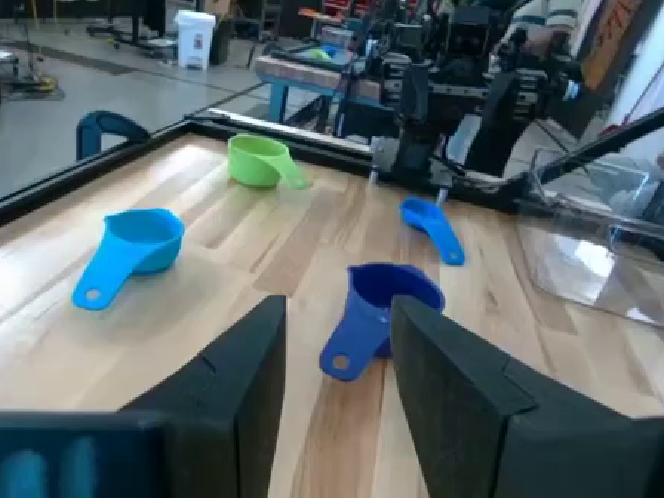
Question: How broad is the green cup @ [263, 165]? Round it.
Answer: From the image, the width of the green cup @ [263, 165] is estimated at 9 cm.

Question: Depth estimate for the green cup @ [263, 165], please. Round it.
Answer: In camera coordinates, the green cup @ [263, 165] has a depth of 61 cm.

